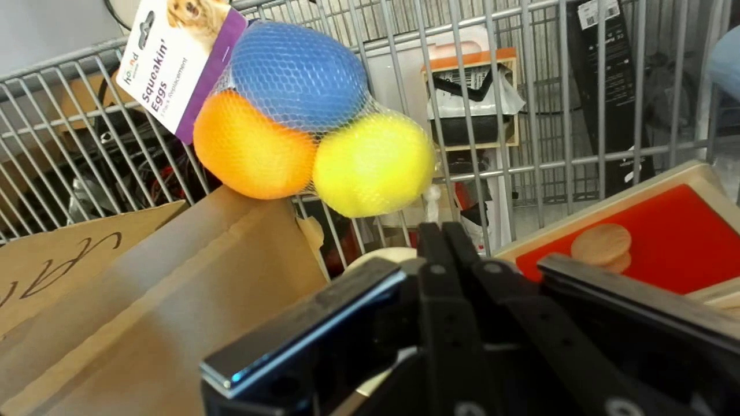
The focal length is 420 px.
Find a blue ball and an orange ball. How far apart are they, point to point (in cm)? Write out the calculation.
Blue ball: at (299, 77), depth ≈ 23.4 cm
Orange ball: at (258, 155), depth ≈ 26.5 cm
Gap in the image plane ≈ 5.0 cm
Depth gap = 26.5 − 23.4 = 3.1 cm
Straight-line distance = √(gap in the image plane² + depth gap²) = √(5.0² + 3.1²) = 5.9 cm
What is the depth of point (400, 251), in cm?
32.9
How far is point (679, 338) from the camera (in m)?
0.096
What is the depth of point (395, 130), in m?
0.254
